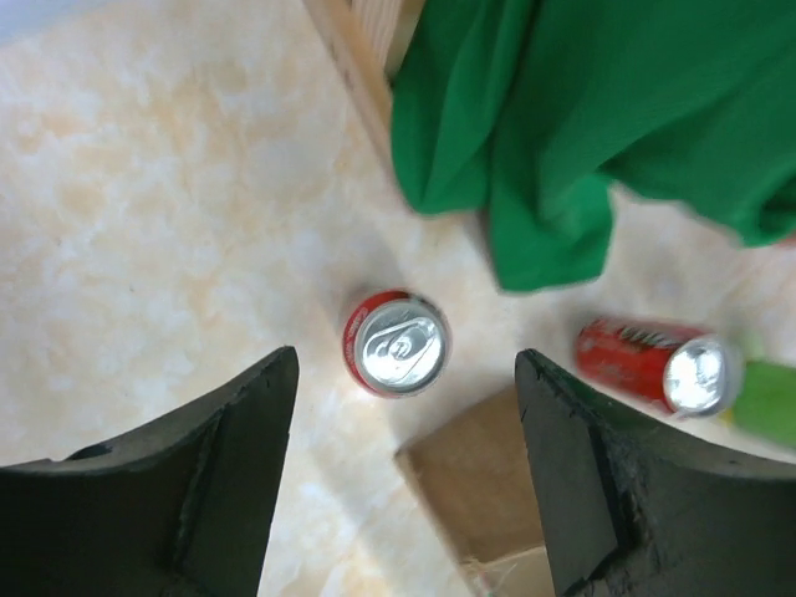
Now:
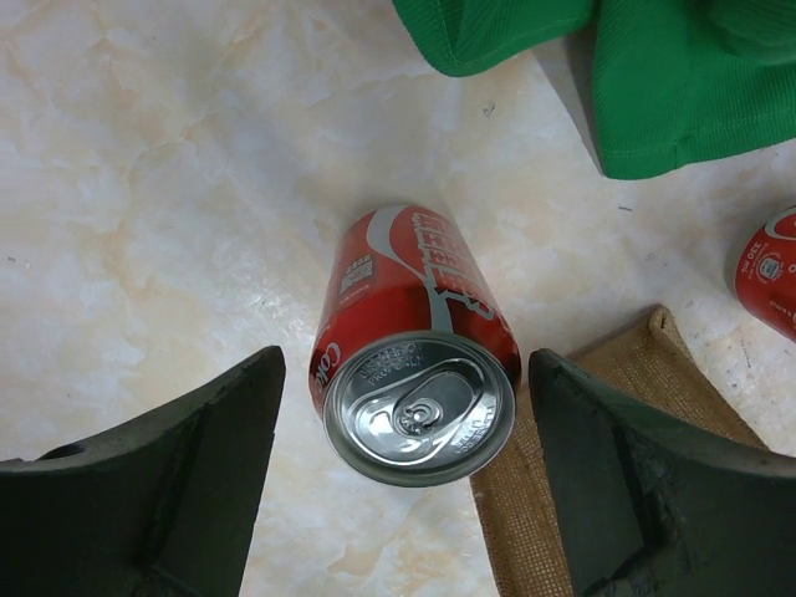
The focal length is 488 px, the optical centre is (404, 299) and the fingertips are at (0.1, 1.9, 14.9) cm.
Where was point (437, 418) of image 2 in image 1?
[409, 351]
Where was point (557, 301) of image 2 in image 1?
[471, 362]
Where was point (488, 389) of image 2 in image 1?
[436, 338]
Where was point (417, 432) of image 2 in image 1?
[399, 358]
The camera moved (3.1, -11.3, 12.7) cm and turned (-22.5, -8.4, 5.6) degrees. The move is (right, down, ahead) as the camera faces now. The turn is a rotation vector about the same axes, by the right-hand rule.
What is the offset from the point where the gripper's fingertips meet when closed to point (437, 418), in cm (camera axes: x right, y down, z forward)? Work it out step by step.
Match in image 1: (409, 351)
Lens distortion: small
Corrected for the turn = (409, 351) rotated by (22.5, 8.4, -5.6) degrees = (479, 150)
Parallax in y = 150 - 418 = -268 px
Pixels from centre = 150 - 299 = -149 px
Depth = (focal length * move down - pixels from centre * move ahead) / parallax = (488 * (-11.3) - (-149) * 12.7) / (-268) = (-5514.4 - (-1892.3)) / (-268) = -3622.1 / (-268) = 13.5 cm
Right of the camera = (x - centre x) * depth / focal length = (437 - 404) * 13.5 / 488 = 0.9 cm
Down from the camera = (y - centre y) * depth / focal length = (418 - 299) * 13.5 / 488 = 3.3 cm
Offset = (right, down, depth) - fingertips = (0.9, 3.3, 13.5) - (0.1, 1.9, 14.9) = (0.8, 1.4, -1.4) cm
Would the fingertips close on that exact spot? yes
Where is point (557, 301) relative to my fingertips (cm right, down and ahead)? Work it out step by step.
Match in image 1: (471, 362)
Lens distortion: small
Corrected for the turn = (471, 362) rotated by (22.5, 8.4, -5.6) degrees = (546, 155)
Parallax in y = 155 - 301 = -146 px
Pixels from centre = 155 - 299 = -144 px
Depth = (focal length * move down - pixels from centre * move ahead) / parallax = (488 * (-11.3) - (-144) * 12.7) / (-146) = (-5514.4 - (-1828.8)) / (-146) = -3685.6 / (-146) = 25.2 cm
Right of the camera = (x - centre x) * depth / focal length = (557 - 404) * 25.2 / 488 = 7.9 cm
Down from the camera = (y - centre y) * depth / focal length = (301 - 299) * 25.2 / 488 = 0.1 cm
Offset = (right, down, depth) - fingertips = (7.9, 0.1, 25.2) - (0.1, 1.9, 14.9) = (7.8, -1.8, 10.3) cm
Would the fingertips close on that exact spot? no
